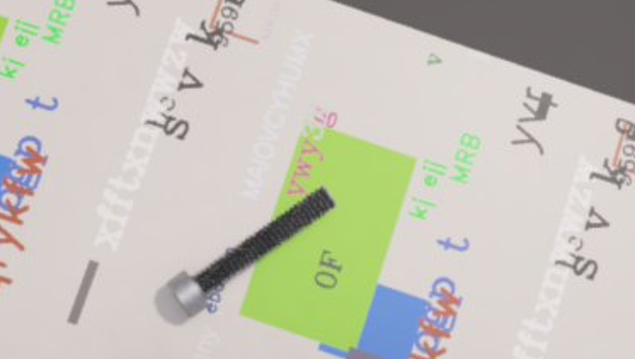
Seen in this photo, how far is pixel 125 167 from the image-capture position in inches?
9.68

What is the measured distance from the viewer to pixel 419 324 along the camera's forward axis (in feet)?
0.81

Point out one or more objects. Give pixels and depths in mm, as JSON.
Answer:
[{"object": "book", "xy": [407, 298], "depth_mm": 248}, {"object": "bolt", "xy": [249, 250], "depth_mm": 237}]

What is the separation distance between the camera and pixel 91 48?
251mm

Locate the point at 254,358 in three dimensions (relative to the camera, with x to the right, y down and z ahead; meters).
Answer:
(-0.018, 0.051, 0.240)

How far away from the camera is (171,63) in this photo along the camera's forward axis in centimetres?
25.3

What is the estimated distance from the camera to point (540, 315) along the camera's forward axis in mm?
251

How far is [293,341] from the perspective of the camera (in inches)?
9.54

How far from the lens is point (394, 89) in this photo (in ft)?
0.85

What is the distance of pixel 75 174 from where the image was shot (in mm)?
244
